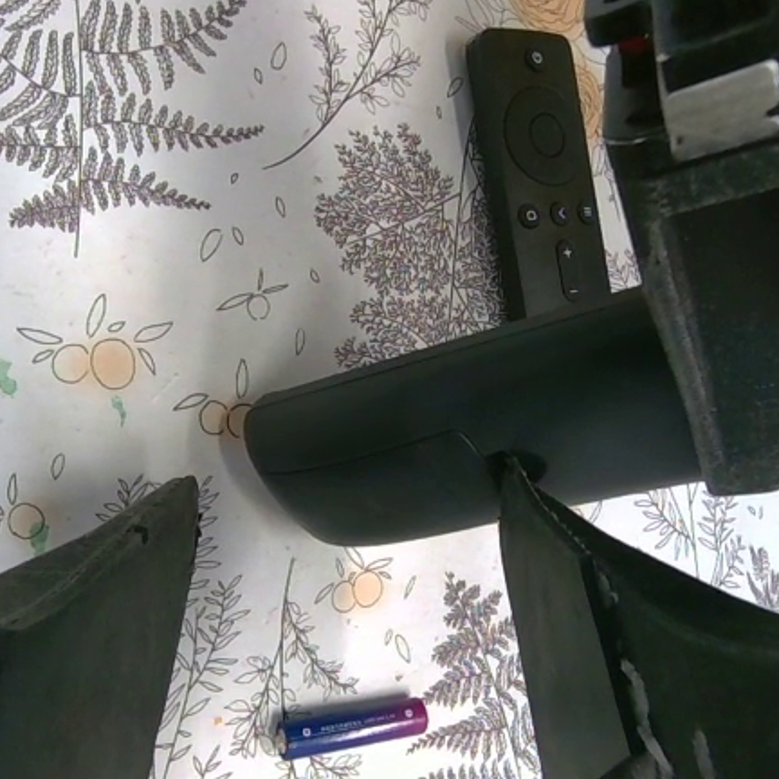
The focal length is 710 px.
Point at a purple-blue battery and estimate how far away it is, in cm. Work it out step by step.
Position in the image: (350, 725)
Endpoints: (274, 741), (426, 716)
Apparent span = sqrt((426 - 274)^2 + (741 - 716)^2) = 154 px
Physical span ≈ 4.4 cm
Distance from the camera = focal length * physical span / apparent span = 710 * 4.4 / 154 = 20.3 cm
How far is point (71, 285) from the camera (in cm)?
17.4
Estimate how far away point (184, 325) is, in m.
0.18
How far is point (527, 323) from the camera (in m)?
0.14
